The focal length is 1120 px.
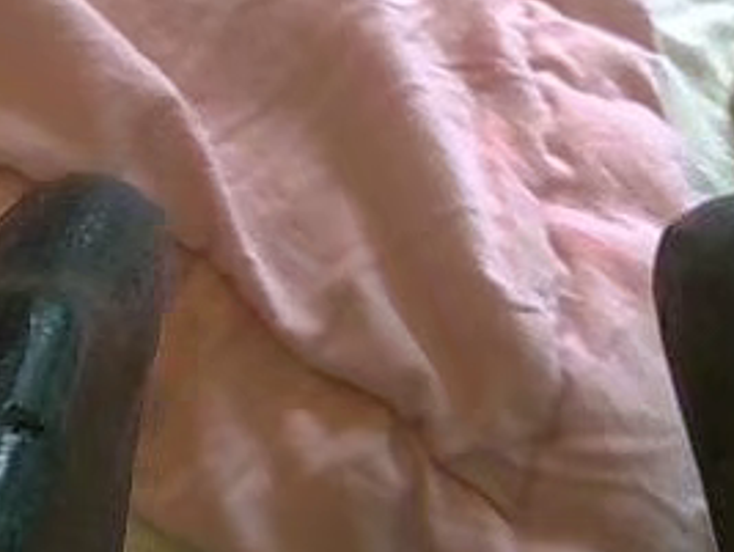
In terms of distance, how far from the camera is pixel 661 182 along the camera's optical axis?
295mm

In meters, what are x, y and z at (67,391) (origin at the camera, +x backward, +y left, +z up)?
(-0.067, 0.018, -0.007)

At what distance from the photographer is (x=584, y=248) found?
26.9 centimetres

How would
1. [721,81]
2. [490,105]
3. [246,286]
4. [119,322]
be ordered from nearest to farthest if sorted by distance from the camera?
[119,322] → [246,286] → [490,105] → [721,81]

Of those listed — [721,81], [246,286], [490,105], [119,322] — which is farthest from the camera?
[721,81]

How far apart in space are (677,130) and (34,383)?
0.961 ft

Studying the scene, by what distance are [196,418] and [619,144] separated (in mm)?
137

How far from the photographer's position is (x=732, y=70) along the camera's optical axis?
1.188 ft

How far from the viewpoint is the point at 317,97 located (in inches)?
10.20

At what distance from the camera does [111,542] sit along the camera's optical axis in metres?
0.08

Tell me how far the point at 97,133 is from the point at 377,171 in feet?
0.21

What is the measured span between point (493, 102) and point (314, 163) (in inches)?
2.38

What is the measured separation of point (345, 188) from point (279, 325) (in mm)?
36

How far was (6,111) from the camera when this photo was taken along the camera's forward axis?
0.776ft

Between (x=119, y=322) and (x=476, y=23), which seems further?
(x=476, y=23)

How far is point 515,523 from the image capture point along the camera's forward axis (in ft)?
0.80

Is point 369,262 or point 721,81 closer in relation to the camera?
point 369,262

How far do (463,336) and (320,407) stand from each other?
36mm

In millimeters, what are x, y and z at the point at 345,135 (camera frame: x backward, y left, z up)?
(-258, 6, 33)

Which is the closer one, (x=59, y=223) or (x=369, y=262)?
(x=59, y=223)

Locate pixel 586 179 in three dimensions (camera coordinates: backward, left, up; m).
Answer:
(-0.287, -0.057, 0.025)

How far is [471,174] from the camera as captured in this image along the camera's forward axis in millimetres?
261

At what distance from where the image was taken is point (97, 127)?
0.24 meters
